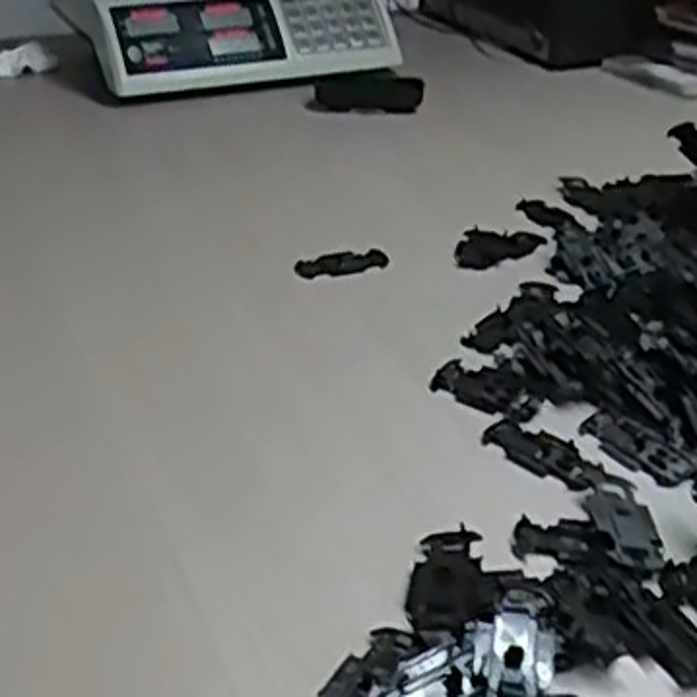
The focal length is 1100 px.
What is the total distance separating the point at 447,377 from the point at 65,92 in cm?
75.4

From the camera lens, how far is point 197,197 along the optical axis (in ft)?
3.753

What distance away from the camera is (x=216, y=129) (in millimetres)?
1161

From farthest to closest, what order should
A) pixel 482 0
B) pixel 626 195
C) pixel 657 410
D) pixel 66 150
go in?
pixel 482 0
pixel 66 150
pixel 626 195
pixel 657 410

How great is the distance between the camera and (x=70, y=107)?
1.210 metres

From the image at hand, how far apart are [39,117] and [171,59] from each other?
191mm

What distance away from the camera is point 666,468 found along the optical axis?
55.9 centimetres

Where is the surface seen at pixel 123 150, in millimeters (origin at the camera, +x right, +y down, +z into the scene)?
(-238, -209, 1144)

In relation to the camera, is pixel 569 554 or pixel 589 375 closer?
pixel 569 554

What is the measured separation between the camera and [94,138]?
3.850ft

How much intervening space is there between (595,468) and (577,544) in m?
0.059

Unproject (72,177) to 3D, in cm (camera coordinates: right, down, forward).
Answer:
(-30.0, -18.6, 117.8)

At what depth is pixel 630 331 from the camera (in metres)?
0.626

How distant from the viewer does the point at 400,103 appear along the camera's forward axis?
1088 millimetres

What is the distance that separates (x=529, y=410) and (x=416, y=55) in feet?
2.336

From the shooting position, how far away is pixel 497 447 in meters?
0.576

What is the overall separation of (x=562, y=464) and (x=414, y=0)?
1063 mm

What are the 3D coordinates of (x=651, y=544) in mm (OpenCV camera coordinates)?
(135, 87, 499)

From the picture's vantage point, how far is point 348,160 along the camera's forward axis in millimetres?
1095

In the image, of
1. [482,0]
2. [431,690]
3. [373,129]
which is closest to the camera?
[431,690]

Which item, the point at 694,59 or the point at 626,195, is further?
the point at 694,59

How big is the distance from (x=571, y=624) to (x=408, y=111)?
0.710 metres

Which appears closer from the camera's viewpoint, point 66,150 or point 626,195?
point 626,195
